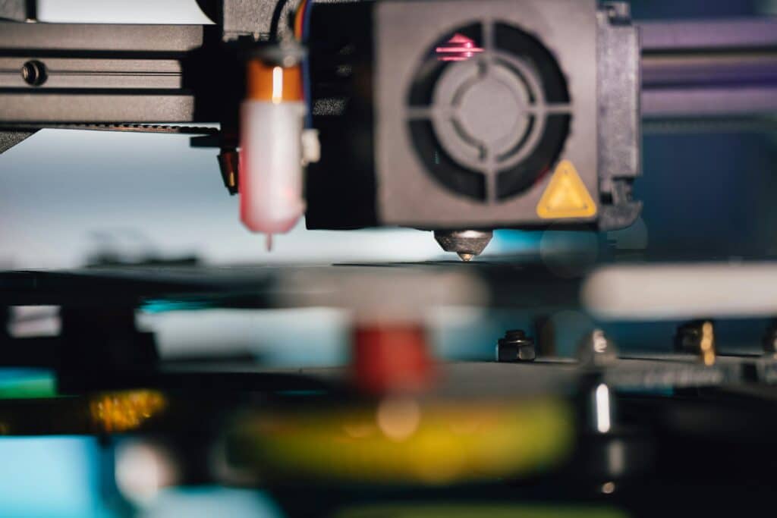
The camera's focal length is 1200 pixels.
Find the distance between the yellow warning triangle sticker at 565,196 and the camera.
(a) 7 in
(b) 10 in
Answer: b
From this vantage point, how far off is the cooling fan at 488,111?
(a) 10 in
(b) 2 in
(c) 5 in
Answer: a
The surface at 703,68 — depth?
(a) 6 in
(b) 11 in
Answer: b
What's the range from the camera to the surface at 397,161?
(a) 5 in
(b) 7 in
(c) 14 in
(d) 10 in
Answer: d
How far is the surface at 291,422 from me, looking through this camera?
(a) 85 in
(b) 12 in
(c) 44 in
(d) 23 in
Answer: b
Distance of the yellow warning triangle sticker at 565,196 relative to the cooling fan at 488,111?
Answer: 1 in
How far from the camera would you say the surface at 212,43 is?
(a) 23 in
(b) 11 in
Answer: b
